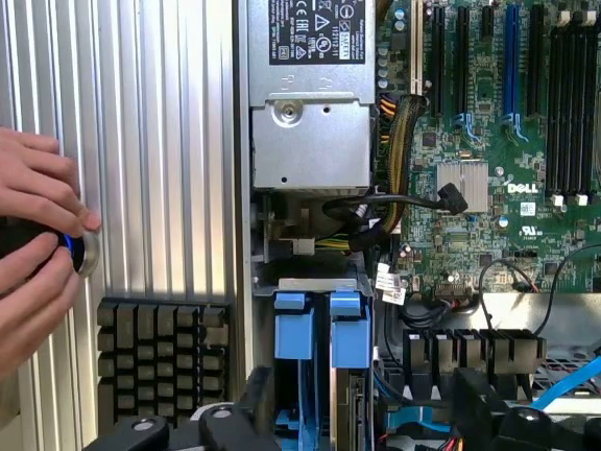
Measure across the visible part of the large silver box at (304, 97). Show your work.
Actual size ≈ 6.6 cm
Opposite edges: (249, 97), (374, 97)
Size in pixels = 374 − 249 = 125 px
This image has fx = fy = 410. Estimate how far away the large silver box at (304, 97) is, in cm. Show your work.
Distance = focal length × actual size / size in pixels = 410 × 6.6 / 125 = 21.6 cm
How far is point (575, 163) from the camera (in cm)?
35.2
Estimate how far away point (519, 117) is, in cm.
34.0
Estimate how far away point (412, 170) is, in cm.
36.2
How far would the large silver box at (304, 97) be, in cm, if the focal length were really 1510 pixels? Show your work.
Distance = focal length × actual size / size in pixels = 1510 × 6.6 / 125 = 79.7 cm
